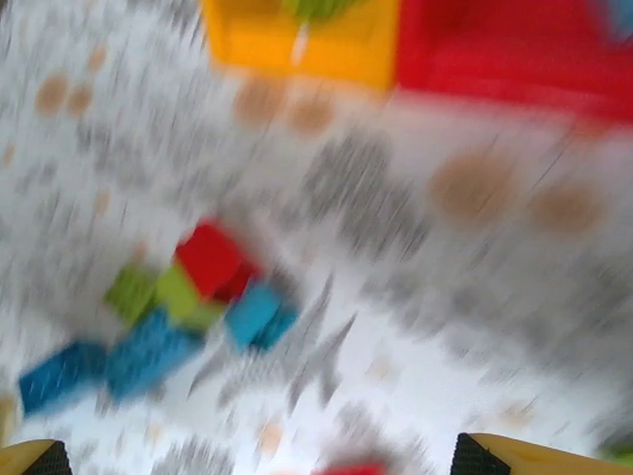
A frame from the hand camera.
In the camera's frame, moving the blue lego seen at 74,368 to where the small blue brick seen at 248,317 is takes 11.4 cm right, 3.8 cm up and 5.7 cm back.
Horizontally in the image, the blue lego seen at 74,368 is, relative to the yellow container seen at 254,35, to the left.
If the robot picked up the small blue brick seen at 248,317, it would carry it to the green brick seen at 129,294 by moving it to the left in the frame.
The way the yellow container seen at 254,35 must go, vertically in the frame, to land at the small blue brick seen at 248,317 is down.
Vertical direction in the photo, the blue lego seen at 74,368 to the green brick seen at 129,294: up.
